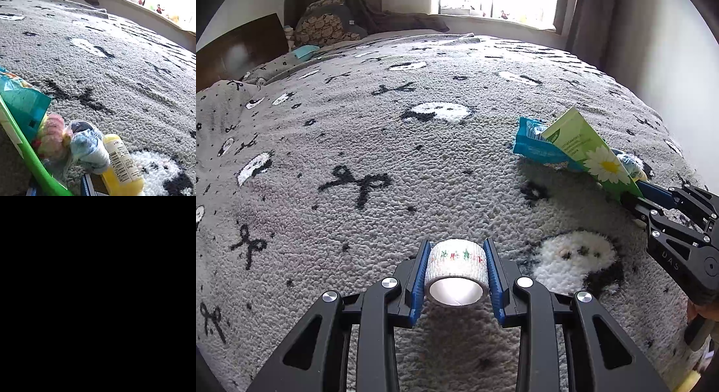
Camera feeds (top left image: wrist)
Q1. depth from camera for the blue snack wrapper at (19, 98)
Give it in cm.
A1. It's roughly 13.4 cm from the lens.

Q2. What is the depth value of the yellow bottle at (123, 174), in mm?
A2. The depth is 135 mm.

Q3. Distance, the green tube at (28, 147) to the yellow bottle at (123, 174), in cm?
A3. About 7.5 cm, straight-line.

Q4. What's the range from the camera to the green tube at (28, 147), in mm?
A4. It's roughly 105 mm from the lens.

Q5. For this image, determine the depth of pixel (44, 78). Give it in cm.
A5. It's 24.4 cm away.

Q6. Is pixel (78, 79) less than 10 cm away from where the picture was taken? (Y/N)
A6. N

